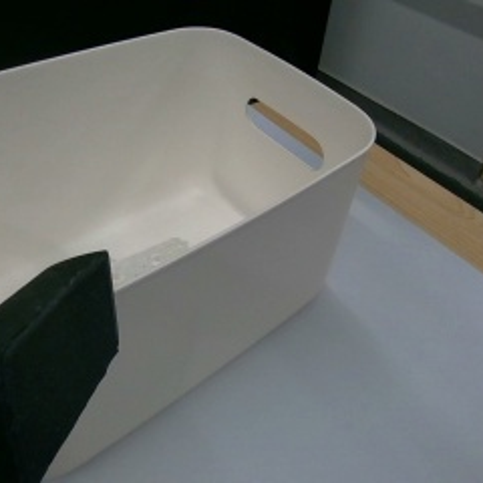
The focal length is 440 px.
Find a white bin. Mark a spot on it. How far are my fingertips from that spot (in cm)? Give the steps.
Where the fingertips would meet: pixel (305, 274), depth ≈ 11.2 cm
White bin: pixel (95, 149), depth ≈ 32.5 cm
Ahead = object depth − fingertip depth = 32.5 − 11.2 = 21.3 cm
Right of the fingertips ≈ -13.9 cm
Down from the fingertips ≈ -7.7 cm
Distance = √(ahead² + right² + down²) = √(21.3² + (-13.9)² + (-7.7)²) = 26.6 cm
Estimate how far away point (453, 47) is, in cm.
129.9
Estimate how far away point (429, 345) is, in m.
0.323
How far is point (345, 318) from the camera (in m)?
0.333
